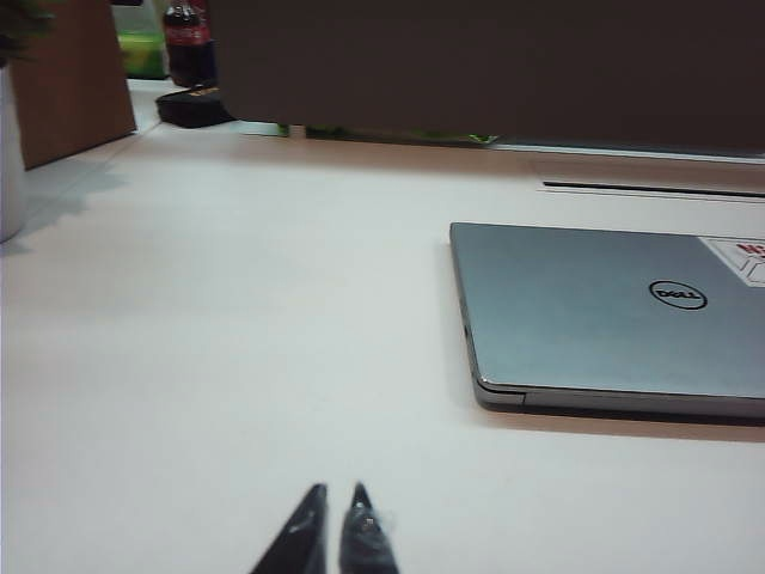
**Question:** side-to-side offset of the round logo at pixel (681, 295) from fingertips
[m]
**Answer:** Right 0.225 m

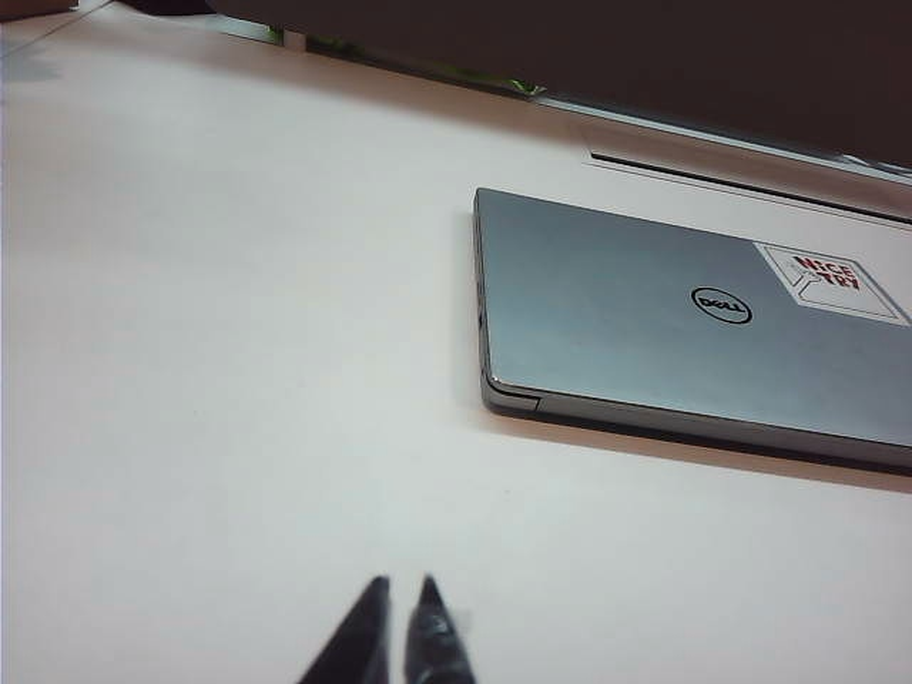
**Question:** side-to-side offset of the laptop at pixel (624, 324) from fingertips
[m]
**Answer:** Right 0.101 m

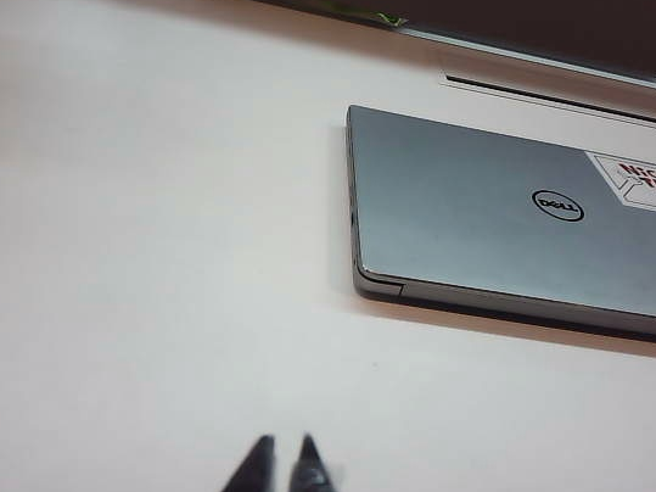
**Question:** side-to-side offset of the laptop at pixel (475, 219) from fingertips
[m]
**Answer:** Right 0.101 m

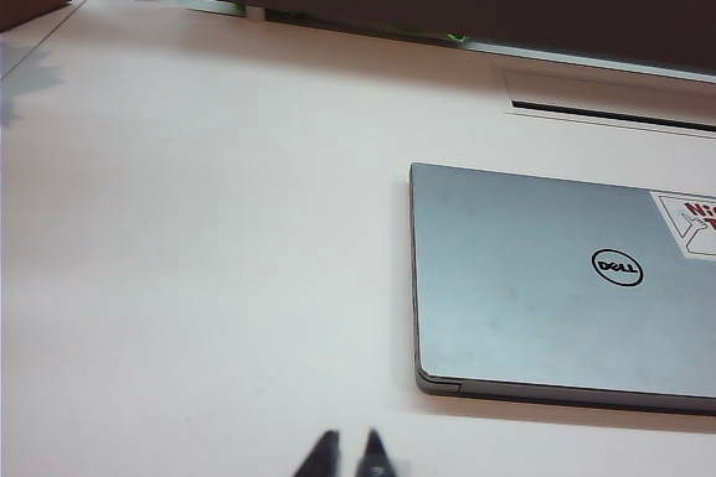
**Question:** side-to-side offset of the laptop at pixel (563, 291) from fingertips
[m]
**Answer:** Right 0.123 m

